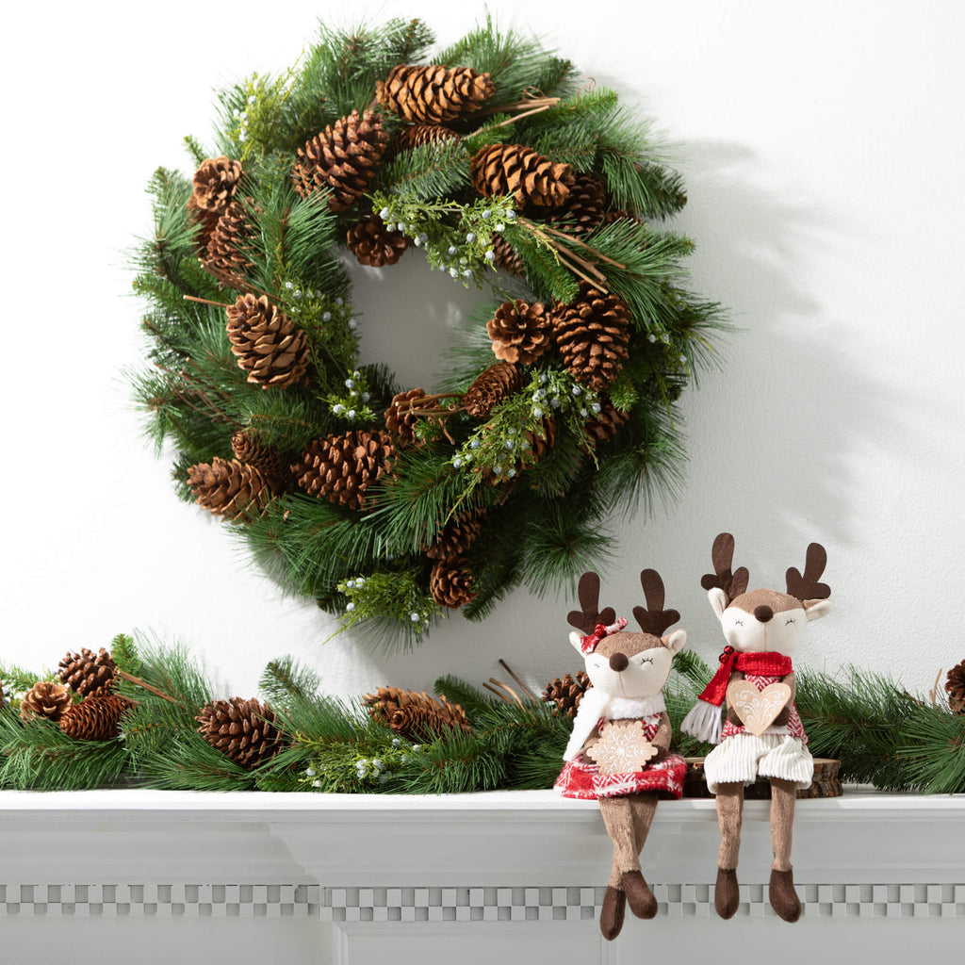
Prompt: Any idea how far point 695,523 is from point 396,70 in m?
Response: 0.59 meters

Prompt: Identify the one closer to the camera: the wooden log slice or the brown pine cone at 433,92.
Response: The wooden log slice

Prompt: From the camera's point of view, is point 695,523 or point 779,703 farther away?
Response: Point 695,523

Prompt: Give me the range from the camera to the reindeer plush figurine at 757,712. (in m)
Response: 1.10 meters

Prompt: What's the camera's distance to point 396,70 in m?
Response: 1.31 meters

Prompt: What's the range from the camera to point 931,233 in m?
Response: 1.35 meters

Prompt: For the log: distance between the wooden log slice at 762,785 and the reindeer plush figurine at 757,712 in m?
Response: 0.07 meters

